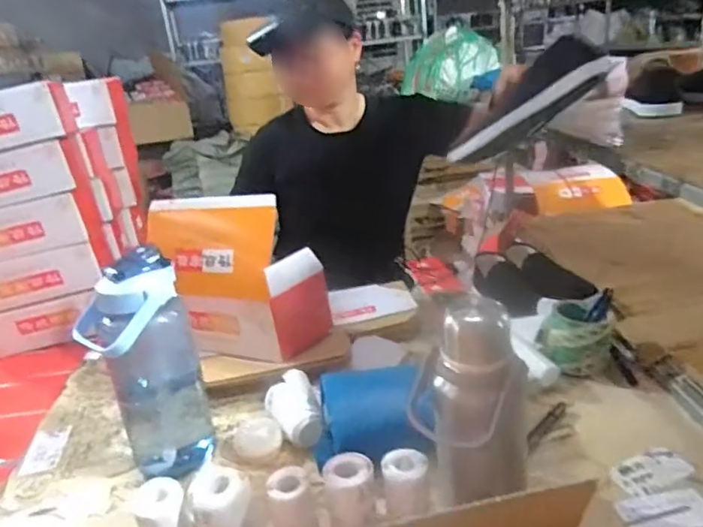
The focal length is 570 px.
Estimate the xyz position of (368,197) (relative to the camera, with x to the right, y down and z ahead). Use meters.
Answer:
(0.043, -0.166, 1.449)

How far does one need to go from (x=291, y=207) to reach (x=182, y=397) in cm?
73.8

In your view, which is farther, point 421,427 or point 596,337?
point 596,337

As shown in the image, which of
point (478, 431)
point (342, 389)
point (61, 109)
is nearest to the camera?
point (478, 431)

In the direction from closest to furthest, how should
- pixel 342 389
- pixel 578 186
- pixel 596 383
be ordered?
pixel 342 389, pixel 596 383, pixel 578 186

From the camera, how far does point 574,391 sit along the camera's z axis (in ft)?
2.766

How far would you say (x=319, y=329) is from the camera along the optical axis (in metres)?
0.999

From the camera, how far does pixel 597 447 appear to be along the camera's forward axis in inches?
28.56

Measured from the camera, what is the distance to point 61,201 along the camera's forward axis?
124.2 centimetres

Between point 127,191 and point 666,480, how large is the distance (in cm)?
148.3

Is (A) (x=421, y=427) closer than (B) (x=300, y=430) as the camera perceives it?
Yes

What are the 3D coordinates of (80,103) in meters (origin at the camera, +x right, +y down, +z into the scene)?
(-0.733, -0.434, 1.554)

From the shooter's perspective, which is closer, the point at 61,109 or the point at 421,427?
the point at 421,427

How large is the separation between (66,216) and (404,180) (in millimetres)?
787

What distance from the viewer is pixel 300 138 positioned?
1.353 meters

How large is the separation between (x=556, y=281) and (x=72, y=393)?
0.906 m

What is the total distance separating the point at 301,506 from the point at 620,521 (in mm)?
340

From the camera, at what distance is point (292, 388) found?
84.6cm

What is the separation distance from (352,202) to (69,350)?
0.771 metres

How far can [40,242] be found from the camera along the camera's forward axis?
1.278 meters

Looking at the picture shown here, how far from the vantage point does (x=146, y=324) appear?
69.2cm

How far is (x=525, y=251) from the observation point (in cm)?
119.7

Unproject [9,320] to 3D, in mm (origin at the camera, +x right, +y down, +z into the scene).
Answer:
(-785, 132, 1317)
